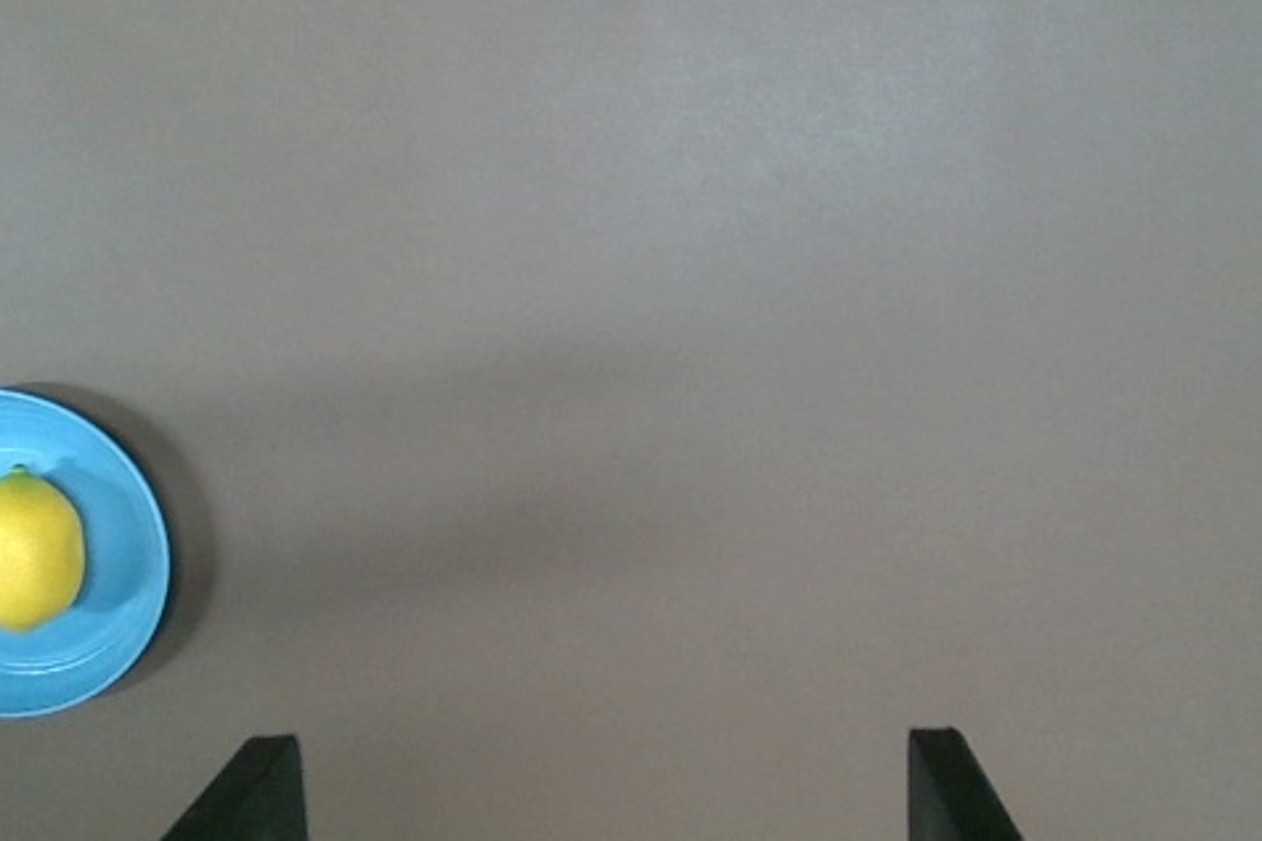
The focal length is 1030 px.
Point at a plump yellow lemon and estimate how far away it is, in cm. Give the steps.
Position in the image: (19, 558)
Opposite edges: (18, 468), (18, 630)
Span in the image = 630 − 468 = 162 px
Actual span ≈ 8.9 cm
Depth = focal length × actual span / span in the image = 1030 × 8.9 / 162 = 56.6 cm
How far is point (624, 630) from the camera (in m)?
0.633
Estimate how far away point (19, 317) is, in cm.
59.3
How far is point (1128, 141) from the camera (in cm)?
60.1
